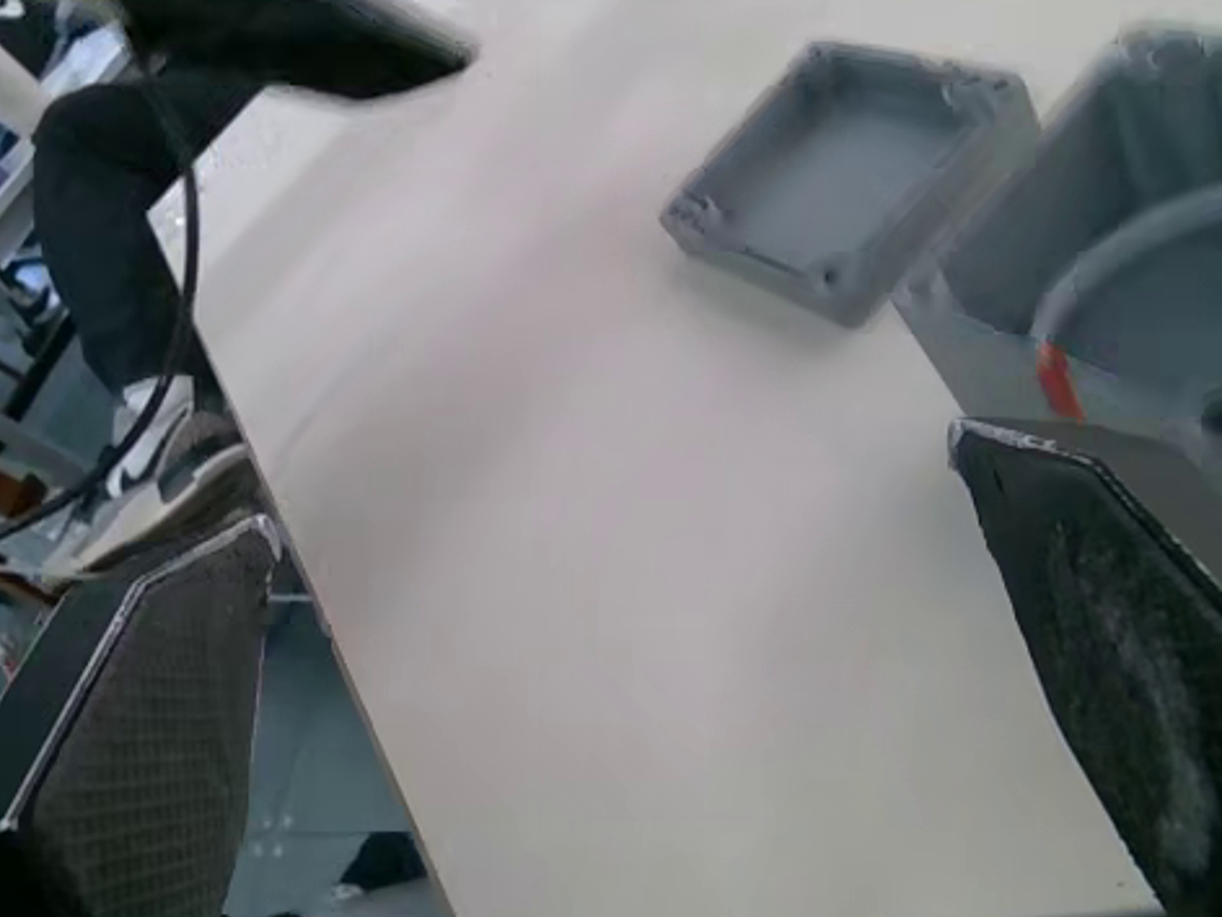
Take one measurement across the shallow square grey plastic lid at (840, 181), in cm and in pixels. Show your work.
Real size ≈ 7.7 cm
Edges: (749, 276), (952, 65)
Size in the image = √((952 - 749)² + (276 - 65)²) = 293 px
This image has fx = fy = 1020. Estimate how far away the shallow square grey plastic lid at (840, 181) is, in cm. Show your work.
Distance = focal length · real size / size in the image = 1020 · 7.7 / 293 = 26.8 cm
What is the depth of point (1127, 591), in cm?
7.2
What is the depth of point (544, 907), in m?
0.21
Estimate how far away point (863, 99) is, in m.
0.30
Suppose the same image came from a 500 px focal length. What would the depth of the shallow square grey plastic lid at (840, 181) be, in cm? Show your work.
Distance = focal length · real size / size in the image = 500 · 7.7 / 293 = 13.1 cm
